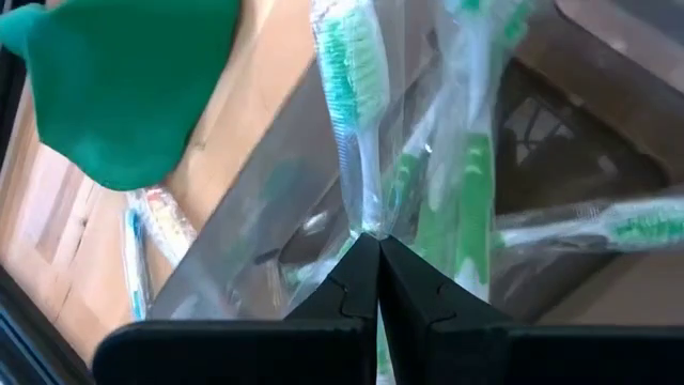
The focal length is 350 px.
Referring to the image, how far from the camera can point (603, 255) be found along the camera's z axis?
152mm

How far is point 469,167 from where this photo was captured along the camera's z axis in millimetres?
134

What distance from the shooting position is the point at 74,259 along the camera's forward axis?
293 millimetres

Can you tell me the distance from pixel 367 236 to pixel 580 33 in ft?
0.429

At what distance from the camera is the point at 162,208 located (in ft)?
0.801

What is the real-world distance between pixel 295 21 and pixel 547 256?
0.177m

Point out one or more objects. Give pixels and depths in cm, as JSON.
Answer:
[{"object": "green toothbrush", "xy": [347, 97], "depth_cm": 11.4}]

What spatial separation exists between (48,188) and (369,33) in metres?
0.322

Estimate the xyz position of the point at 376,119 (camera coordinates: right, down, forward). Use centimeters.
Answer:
(1.1, -2.6, 11.9)

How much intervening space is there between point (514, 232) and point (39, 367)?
40.1cm

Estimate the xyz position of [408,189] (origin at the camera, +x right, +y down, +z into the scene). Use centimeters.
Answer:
(2.5, -0.2, 13.7)

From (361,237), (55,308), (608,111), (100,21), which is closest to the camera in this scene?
(361,237)

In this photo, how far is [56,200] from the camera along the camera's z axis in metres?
0.291

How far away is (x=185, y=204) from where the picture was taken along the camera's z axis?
0.783 feet

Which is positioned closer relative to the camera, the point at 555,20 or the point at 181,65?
the point at 555,20

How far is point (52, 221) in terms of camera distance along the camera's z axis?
0.297 m

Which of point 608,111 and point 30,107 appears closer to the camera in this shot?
point 608,111

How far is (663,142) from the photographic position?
14.0cm
